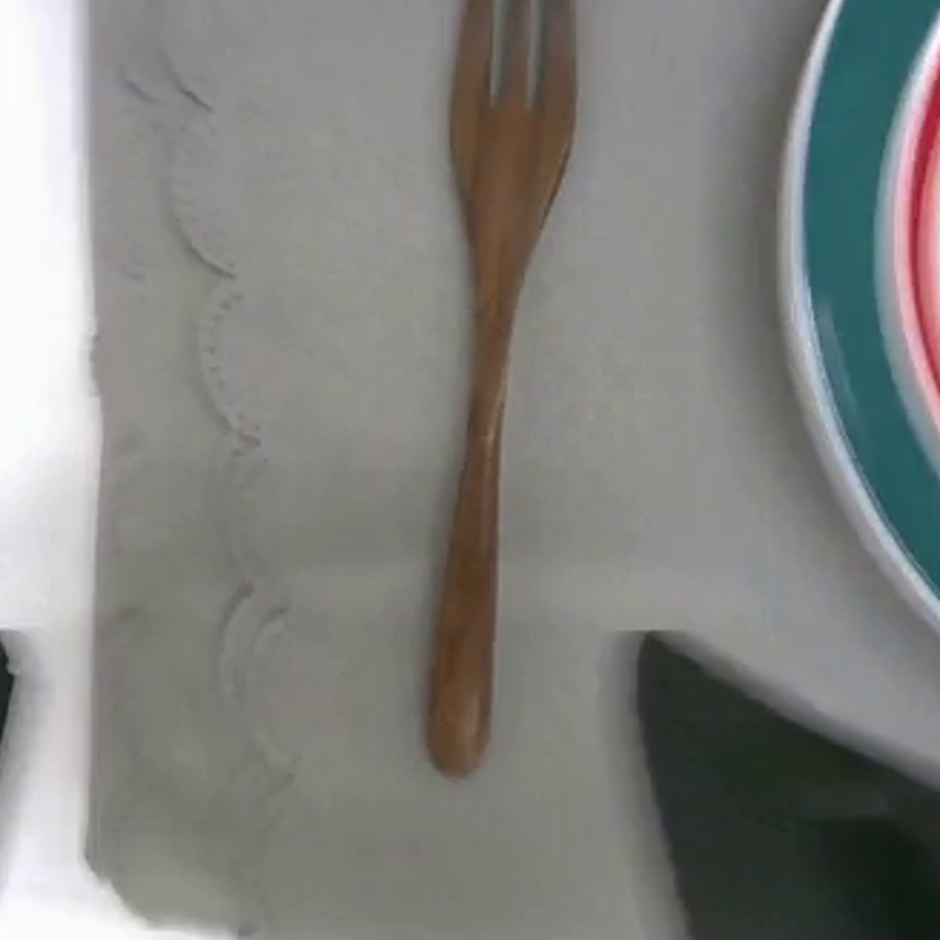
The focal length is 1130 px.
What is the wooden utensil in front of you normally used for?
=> It is normally used for picking up and eating food.
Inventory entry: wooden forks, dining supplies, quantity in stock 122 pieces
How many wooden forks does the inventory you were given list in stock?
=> 122 pieces
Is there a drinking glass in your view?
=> No, there is no drinking glass in view.
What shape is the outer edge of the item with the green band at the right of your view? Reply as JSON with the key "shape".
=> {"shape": "round"}
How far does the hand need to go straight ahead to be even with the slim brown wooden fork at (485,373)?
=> about 9.1cm
